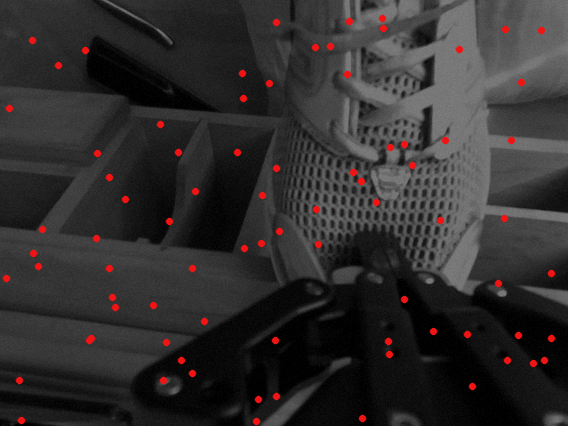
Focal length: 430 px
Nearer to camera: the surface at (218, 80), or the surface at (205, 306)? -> The surface at (205, 306)
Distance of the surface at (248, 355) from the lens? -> ~3.7 in
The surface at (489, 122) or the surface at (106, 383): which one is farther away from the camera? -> The surface at (489, 122)
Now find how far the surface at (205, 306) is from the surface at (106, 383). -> ~2.1 in
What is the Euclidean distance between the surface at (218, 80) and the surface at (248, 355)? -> ~19.6 in
